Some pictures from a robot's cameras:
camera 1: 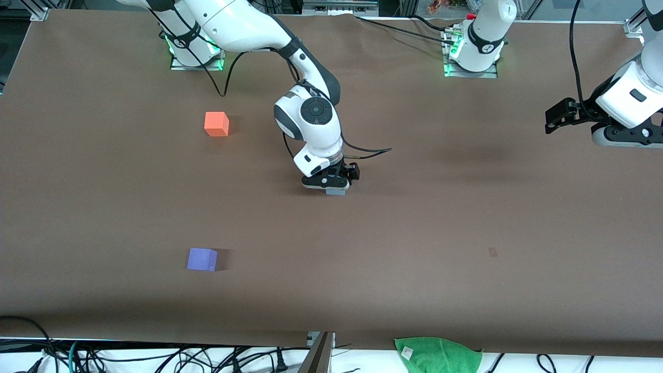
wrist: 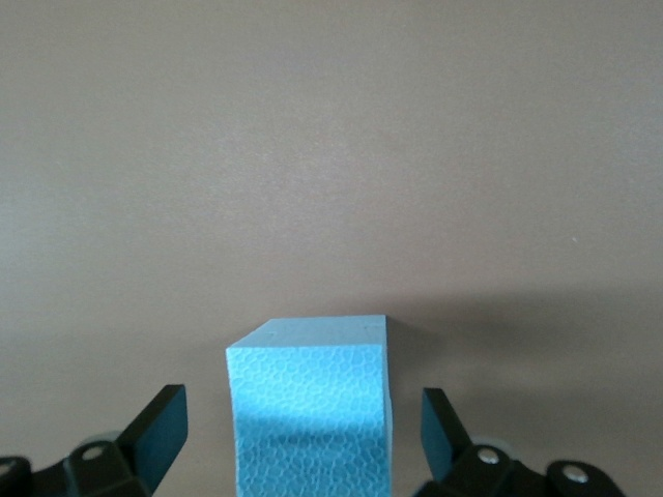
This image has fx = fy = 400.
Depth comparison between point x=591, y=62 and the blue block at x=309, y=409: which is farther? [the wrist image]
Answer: point x=591, y=62
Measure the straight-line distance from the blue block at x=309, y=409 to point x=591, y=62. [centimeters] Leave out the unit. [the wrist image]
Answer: 20.2
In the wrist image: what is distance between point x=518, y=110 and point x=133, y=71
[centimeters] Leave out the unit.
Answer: 20.6
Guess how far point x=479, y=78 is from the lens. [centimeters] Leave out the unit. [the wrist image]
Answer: 19.6
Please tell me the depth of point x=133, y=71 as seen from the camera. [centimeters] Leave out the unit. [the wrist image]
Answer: 22.1
